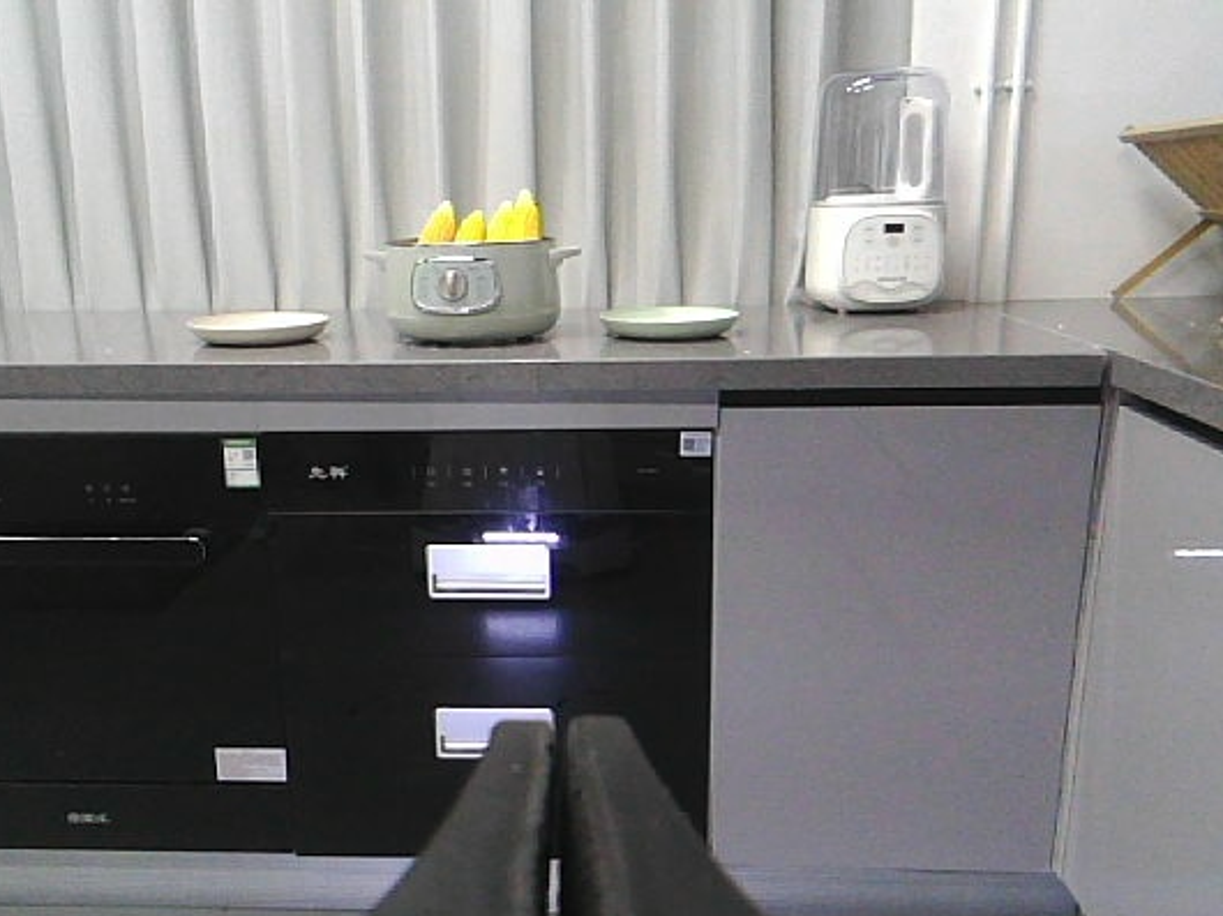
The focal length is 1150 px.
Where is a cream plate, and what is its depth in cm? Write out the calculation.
Pixel: (227, 324)
Edges: (190, 328), (321, 328)
Span in the image = 321 − 190 = 131 px
True span ≈ 18.4 cm
Depth = focal length × true span / span in the image = 1150 × 18.4 / 131 = 161.5 cm
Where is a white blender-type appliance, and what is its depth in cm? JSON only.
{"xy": [873, 259], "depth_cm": 174.9}
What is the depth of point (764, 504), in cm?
144.4
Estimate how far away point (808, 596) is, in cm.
147.6
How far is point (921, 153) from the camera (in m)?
1.744
